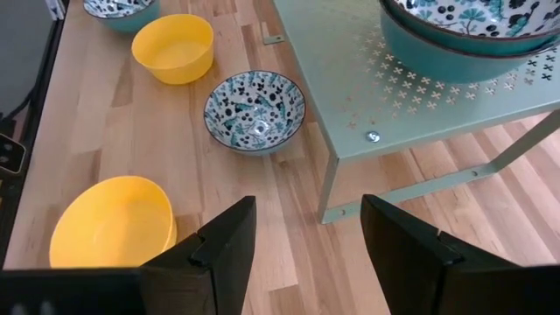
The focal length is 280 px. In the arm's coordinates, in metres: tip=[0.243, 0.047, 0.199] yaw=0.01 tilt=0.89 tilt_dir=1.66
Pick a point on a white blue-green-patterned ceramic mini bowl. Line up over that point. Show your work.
White blue-green-patterned ceramic mini bowl: at (255, 103)
Going straight down, the gripper lands at: (314, 279)
Offset right in the picture ≈ -0.068 m
Offset up in the picture ≈ 0.218 m
Picture right, in the arm's axes = (cos(yaw), sin(yaw)) = (cos(0.01), sin(0.01)) = (1.000, 0.010)
Picture up, in the arm's axes = (-sin(yaw), cos(yaw)) = (-0.010, 1.000)
Move = offset right × picture right + offset up × picture up = -0.068 × (1.000, 0.010) + 0.218 × (-0.010, 1.000) = (-0.070, 0.217) m
New position = tip + move = (0.243, 0.047) + (-0.070, 0.217) = (0.173, 0.264) m
Distance to move = √((-0.070)² + 0.217²) = 0.228 m
Lined up before the move (within 0.02 m)? 0.228 ≥ 0.02, so no
